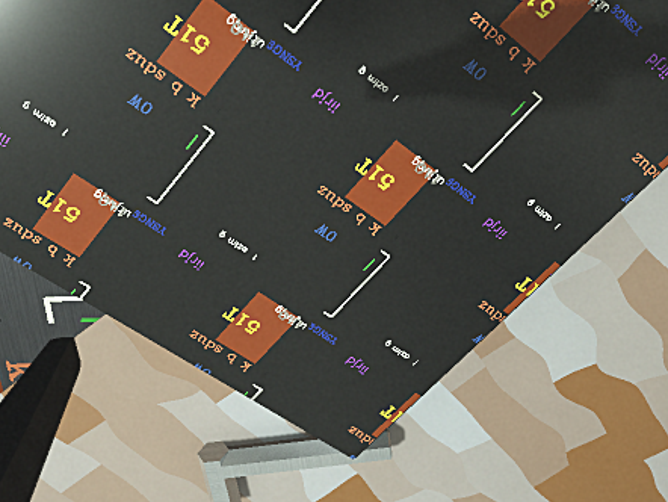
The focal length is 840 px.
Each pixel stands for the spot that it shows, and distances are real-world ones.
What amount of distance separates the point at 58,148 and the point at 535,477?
0.18 m

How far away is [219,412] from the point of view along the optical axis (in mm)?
261

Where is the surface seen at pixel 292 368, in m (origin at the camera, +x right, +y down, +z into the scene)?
(-0.011, 0.031, 0.228)

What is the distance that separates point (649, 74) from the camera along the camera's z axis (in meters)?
0.19

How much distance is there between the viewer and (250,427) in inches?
10.41

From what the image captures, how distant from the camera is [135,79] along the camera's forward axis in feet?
0.61

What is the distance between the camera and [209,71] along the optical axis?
0.609 feet

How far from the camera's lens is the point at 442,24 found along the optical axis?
18.1 cm

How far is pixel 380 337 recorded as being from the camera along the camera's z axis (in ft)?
0.73

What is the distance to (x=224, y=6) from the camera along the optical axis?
0.18 meters

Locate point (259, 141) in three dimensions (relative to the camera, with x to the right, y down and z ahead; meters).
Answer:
(-0.017, -0.025, 0.194)

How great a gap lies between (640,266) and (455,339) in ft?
0.20
